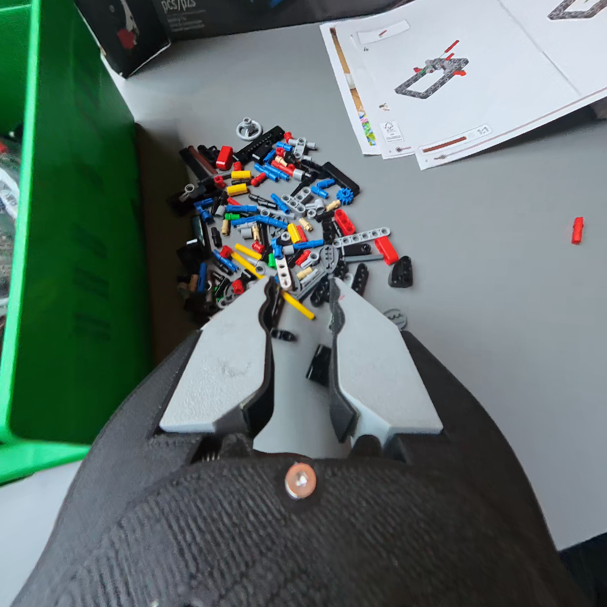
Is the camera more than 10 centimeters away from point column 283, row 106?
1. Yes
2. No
1
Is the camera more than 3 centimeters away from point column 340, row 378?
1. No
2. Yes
2
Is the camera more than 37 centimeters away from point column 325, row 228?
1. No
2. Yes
1
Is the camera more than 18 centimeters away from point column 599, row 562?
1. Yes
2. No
1
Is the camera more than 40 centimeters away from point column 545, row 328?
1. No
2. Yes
1
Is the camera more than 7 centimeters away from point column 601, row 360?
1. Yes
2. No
1
